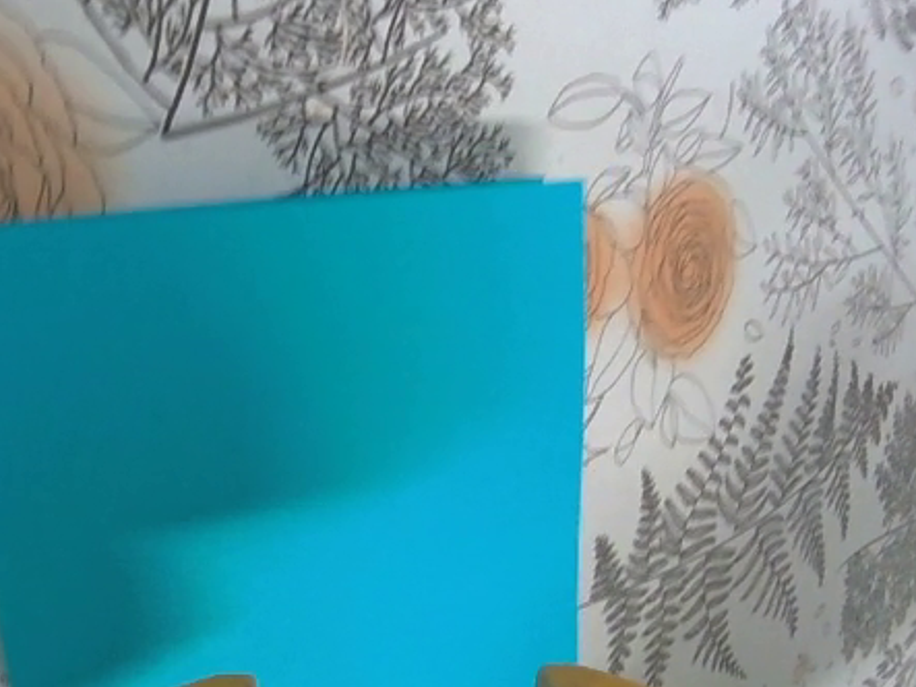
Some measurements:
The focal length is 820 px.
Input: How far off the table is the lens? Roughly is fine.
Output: It's 100 millimetres up.
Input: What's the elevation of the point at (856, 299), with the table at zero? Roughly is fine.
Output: It's 0 millimetres up.
